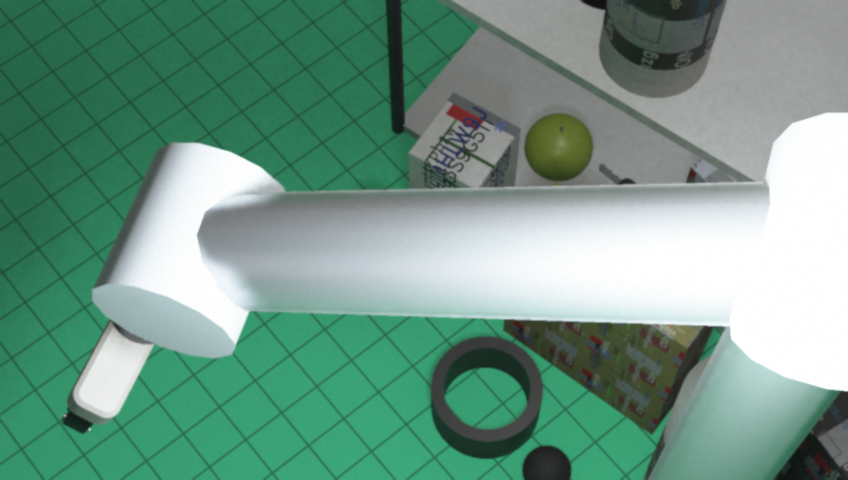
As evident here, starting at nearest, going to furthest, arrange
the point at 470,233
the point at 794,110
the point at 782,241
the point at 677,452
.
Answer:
the point at 782,241 → the point at 470,233 → the point at 677,452 → the point at 794,110

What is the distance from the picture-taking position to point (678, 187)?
61.5cm

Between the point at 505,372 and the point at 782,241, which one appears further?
the point at 505,372

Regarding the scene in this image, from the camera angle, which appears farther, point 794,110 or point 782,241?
point 794,110

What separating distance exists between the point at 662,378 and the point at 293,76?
1.686 ft

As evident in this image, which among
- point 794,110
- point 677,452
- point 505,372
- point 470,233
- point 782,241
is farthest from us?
point 505,372

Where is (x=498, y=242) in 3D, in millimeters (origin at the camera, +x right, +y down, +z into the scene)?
(32, 1, 639)

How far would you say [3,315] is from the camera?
4.502ft

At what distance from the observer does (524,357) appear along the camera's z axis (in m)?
1.299

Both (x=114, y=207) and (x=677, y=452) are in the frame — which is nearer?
(x=677, y=452)

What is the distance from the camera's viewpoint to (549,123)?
4.529 feet

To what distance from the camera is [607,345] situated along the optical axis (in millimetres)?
1231

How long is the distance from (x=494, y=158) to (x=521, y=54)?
29.0cm

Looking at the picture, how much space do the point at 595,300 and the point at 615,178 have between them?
80.6cm

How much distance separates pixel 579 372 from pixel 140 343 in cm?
54.2

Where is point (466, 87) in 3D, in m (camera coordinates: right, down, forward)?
(0.042, -0.152, 1.467)

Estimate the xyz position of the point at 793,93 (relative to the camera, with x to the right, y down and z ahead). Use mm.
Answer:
(293, -116, 1167)

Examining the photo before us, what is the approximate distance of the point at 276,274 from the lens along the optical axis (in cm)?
70.3

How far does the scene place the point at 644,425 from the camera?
4.299 ft

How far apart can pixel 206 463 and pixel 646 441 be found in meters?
0.392

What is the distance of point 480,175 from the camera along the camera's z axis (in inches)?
47.88

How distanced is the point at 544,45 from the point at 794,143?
0.613 m

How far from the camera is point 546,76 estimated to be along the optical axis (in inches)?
57.98
